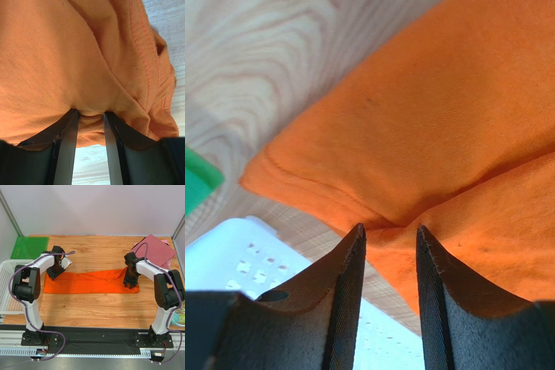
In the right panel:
(1) How far should I advance the hand so its fingertips are level with the orange cloth located at (522, 138) (centimetres)? Round it.
Solution: 1 cm.
(2) How far to the left or right of where the gripper is pointing is the orange cloth located at (522, 138) (centimetres)? Round it.
Solution: Right 5 cm.
